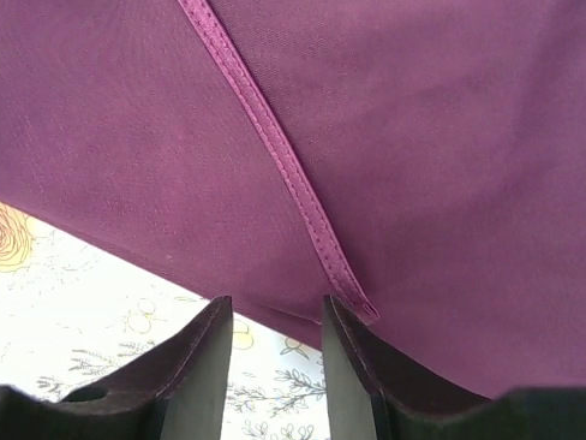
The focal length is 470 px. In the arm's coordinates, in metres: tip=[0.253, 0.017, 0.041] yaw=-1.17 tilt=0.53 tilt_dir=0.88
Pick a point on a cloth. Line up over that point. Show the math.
Cloth: pixel (417, 137)
Spot straight below the gripper: (291, 277)
Offset right in the picture: about 0.038 m
Offset up in the picture: about 0.050 m
Picture right, in the arm's axes = (cos(yaw), sin(yaw)) = (cos(-1.17), sin(-1.17)) = (0.390, -0.921)
Picture up, in the arm's axes = (-sin(yaw), cos(yaw)) = (0.921, 0.390)
Move = offset right * picture right + offset up * picture up = 0.038 * (0.390, -0.921) + 0.050 * (0.921, 0.390) = (0.061, -0.015) m
New position = tip + move = (0.253, 0.017) + (0.061, -0.015) = (0.314, 0.002) m
Length of the move = sqrt(0.061^2 + (-0.015)^2) = 0.063 m
Lined up to begin with (within 0.02 m)? 0.063 >= 0.02, so no
